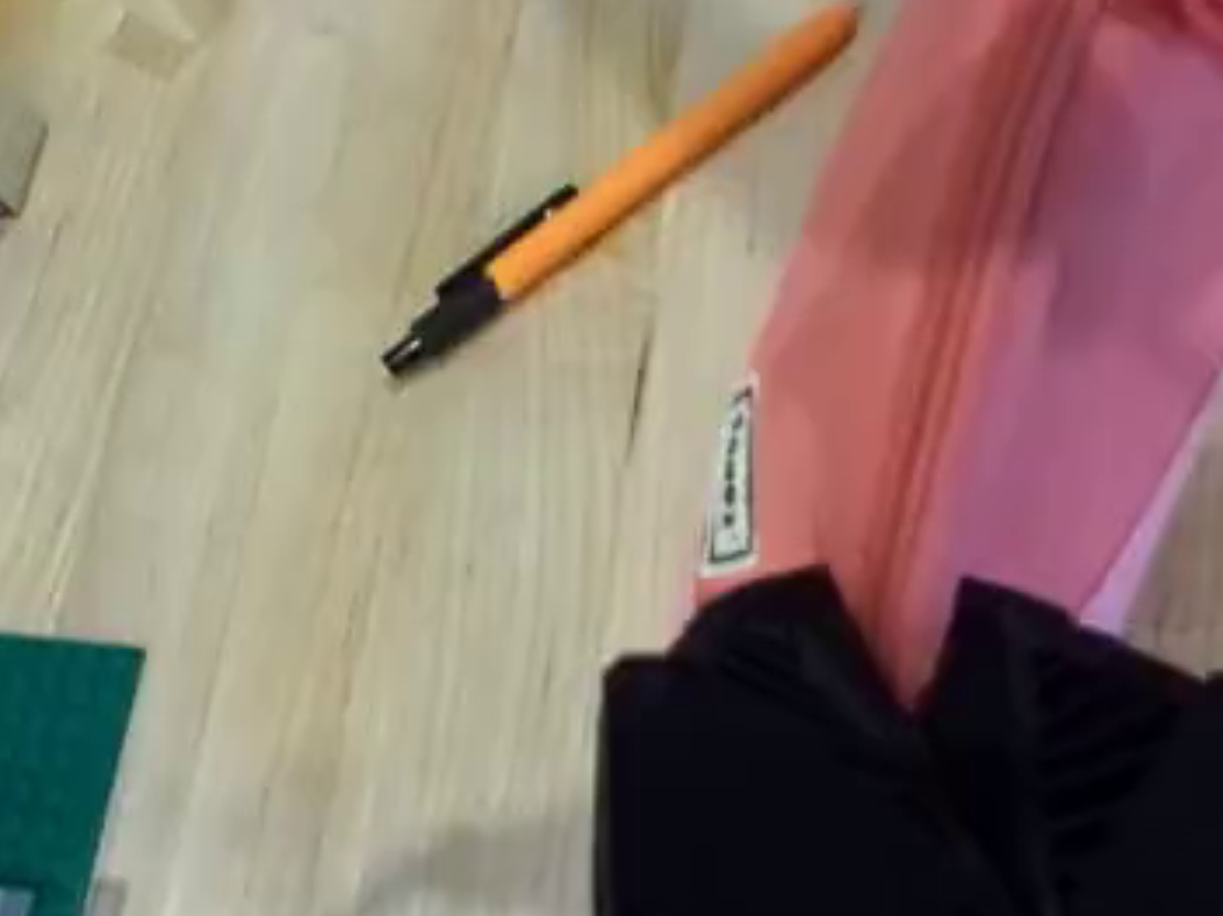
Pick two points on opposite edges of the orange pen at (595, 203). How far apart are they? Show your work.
Physical size ≈ 14.5 cm
Edges: (385, 365), (855, 4)
Apparent size = √((855 − 385)² + (365 − 4)²) = 593 px
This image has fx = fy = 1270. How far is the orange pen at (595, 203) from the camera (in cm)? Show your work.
Distance = focal length × physical size ÷ apparent size = 1270 × 14.5 ÷ 593 = 31.1 cm
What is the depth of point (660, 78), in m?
0.324
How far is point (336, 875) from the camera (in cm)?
27.5
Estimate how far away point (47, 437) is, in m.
0.329
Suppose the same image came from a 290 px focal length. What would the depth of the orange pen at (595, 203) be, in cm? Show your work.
Distance = focal length × physical size ÷ apparent size = 290 × 14.5 ÷ 593 = 7.1 cm
